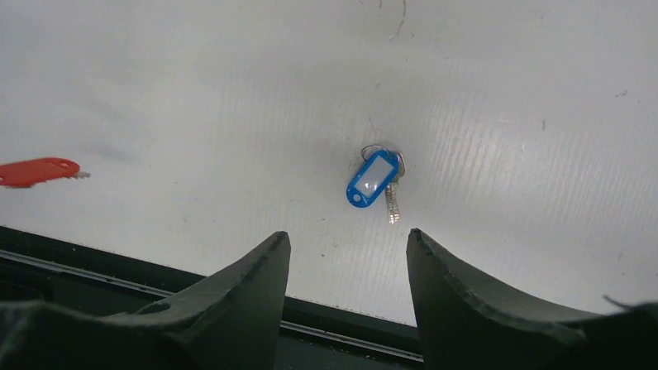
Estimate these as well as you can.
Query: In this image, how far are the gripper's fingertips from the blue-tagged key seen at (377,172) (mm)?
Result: About 114 millimetres straight-line.
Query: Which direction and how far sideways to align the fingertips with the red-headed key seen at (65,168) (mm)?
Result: Roughly 230 millimetres left for the red-headed key seen at (65,168).
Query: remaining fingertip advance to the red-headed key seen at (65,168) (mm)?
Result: Approximately 117 millimetres.
